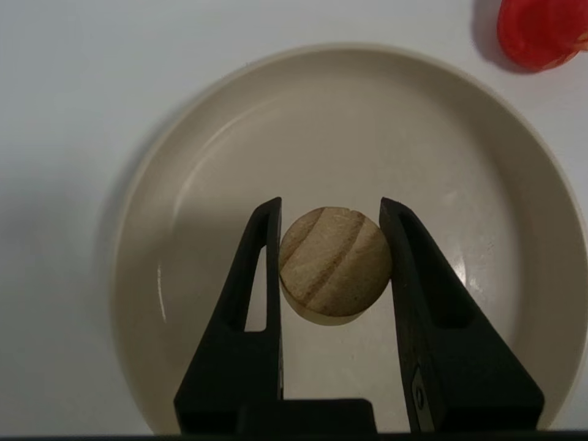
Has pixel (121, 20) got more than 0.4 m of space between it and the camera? No.
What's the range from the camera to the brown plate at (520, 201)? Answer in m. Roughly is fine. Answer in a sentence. The camera is 0.19 m from the brown plate at (520, 201).
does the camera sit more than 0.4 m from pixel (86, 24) No.
